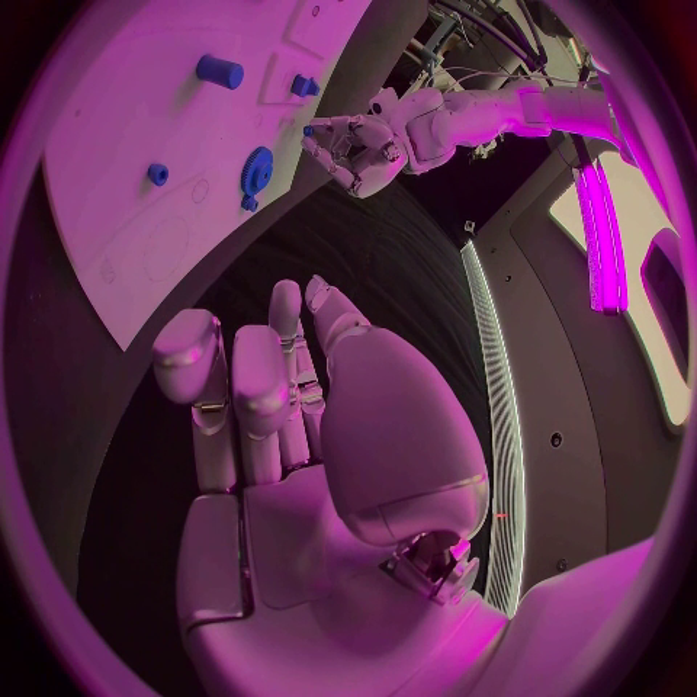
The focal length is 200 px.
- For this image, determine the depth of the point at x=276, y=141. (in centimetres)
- Somewhere near 22.6 centimetres.
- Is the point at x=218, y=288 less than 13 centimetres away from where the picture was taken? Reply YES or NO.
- NO
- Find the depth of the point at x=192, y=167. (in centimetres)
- It's about 12.7 centimetres away.
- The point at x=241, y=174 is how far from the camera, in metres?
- It's about 0.206 metres away.
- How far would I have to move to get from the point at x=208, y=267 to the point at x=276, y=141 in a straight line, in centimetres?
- Approximately 19.7 centimetres.
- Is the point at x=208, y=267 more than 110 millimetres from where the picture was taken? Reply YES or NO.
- YES
